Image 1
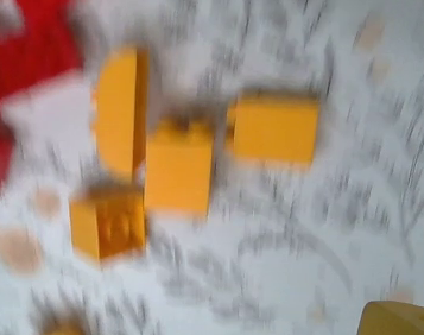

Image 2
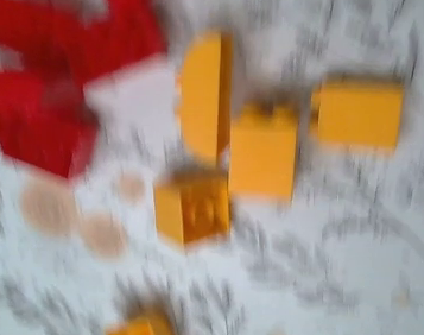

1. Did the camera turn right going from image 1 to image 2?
no
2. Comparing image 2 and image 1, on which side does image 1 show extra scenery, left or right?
right
